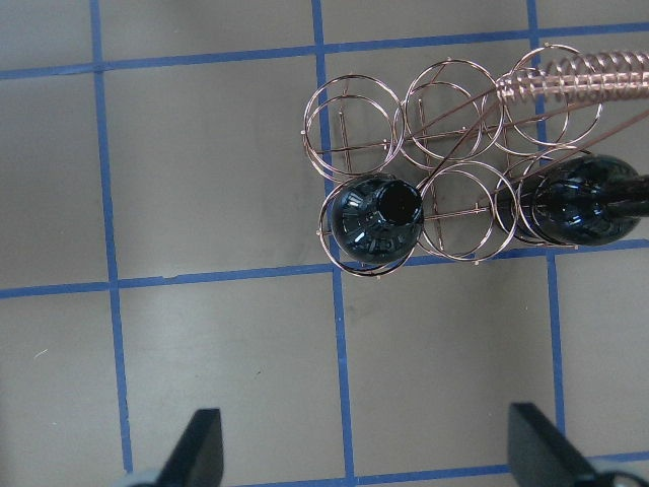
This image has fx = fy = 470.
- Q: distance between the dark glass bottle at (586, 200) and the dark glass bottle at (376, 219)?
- 163 millimetres
